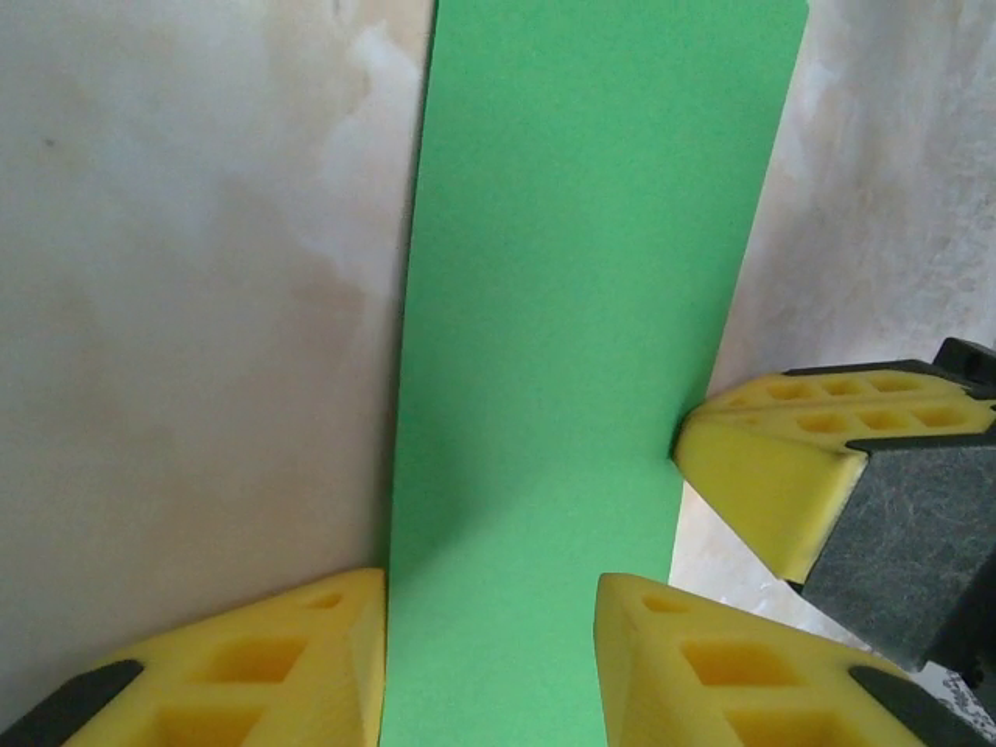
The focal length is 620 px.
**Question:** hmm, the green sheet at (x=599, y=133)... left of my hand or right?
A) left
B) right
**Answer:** B

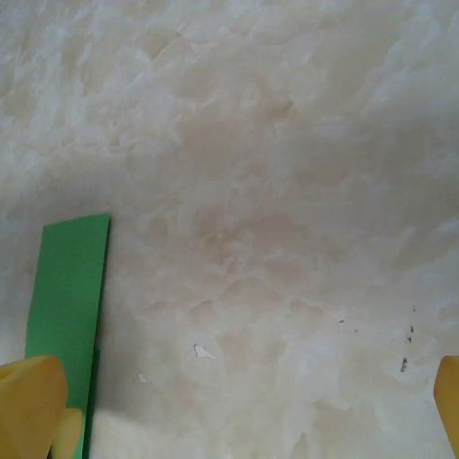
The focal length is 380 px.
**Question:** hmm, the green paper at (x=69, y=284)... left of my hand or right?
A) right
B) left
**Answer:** B

